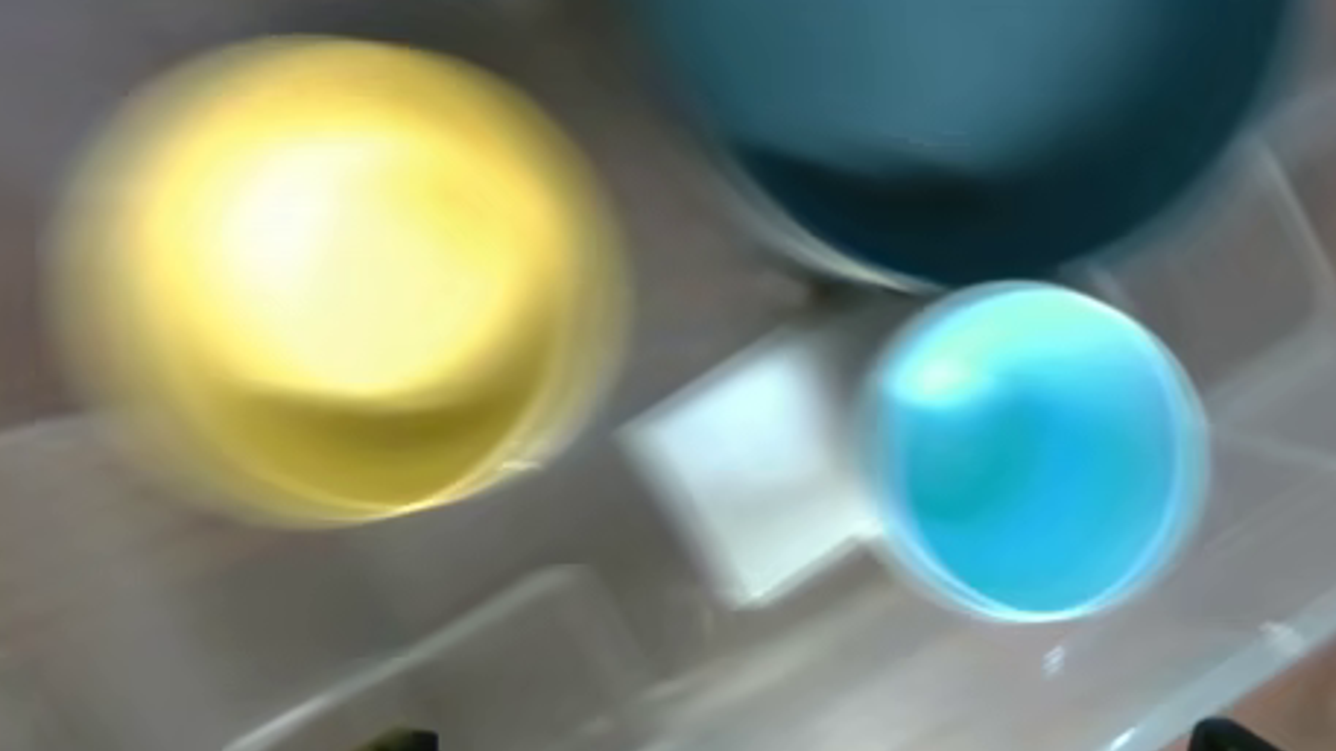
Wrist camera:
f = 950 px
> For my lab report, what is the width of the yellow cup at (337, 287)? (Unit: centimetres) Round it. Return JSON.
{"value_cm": 12}
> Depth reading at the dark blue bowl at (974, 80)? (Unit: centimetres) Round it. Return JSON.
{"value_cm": 28}
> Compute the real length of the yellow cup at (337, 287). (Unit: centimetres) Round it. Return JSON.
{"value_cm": 18}
